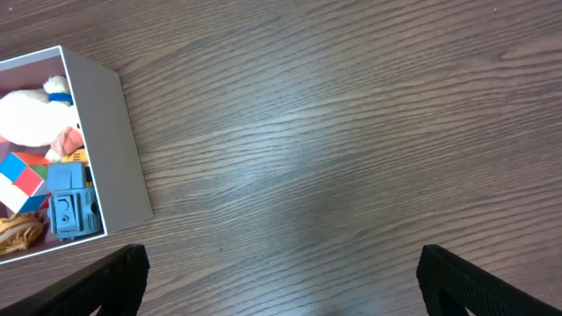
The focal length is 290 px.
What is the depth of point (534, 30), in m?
0.34
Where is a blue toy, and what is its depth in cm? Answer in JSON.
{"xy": [73, 203], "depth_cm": 29.3}
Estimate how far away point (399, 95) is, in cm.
34.7
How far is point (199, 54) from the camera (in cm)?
36.0
